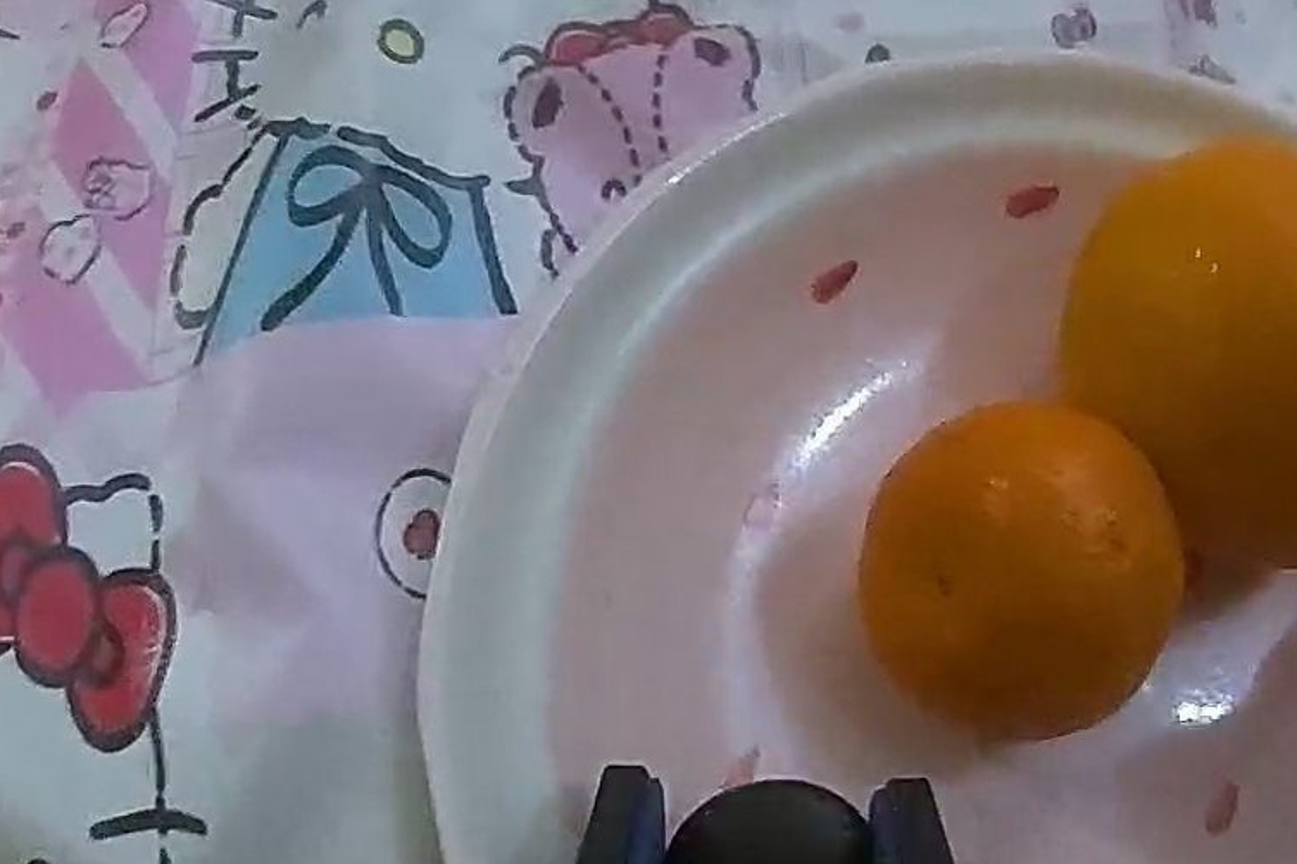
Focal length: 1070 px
Operator: Considering only the image's vertical axis, to reach the white plate seen at <582, 399>, which way does the small orange seen at <1013, 571> need to move?
Robot: Up.
Operator: To place the small orange seen at <1013, 571> at the white plate seen at <582, 399>, which direction across the image would it travel, left or right?
Robot: Left.
Operator: Would the small orange seen at <1013, 571> be too wide for fingers opened to 20 mm?
Robot: Yes.
